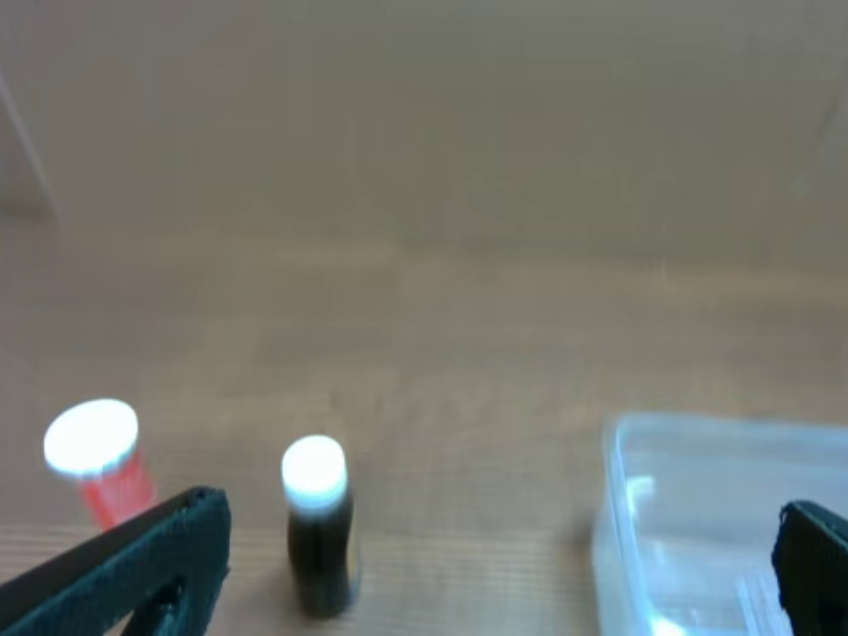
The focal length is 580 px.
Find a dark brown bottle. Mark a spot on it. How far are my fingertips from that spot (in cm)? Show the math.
Where the fingertips would meet: at (495, 522), depth: about 9.5 cm
Dark brown bottle: at (315, 477), depth: about 27.1 cm
Ahead = object depth - fingertip depth = 27.1 - 9.5 = 17.6 cm
Right of the fingertips: about -8.7 cm
Down from the fingertips: about 4.1 cm
Total distance = sqrt(ahead^2 + right^2 + down^2) = sqrt(17.6^2 + (-8.7)^2 + 4.1^2) = 20.1 cm
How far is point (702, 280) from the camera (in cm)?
66.6
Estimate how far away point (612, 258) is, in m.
0.682
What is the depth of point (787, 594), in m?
0.093
